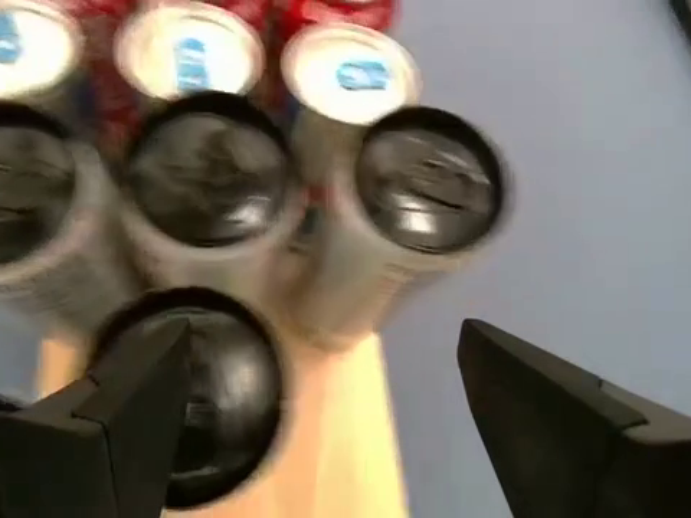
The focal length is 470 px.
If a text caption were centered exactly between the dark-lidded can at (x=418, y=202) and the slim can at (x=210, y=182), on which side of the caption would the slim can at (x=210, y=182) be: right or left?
Left
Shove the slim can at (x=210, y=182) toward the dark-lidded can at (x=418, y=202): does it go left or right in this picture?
Right
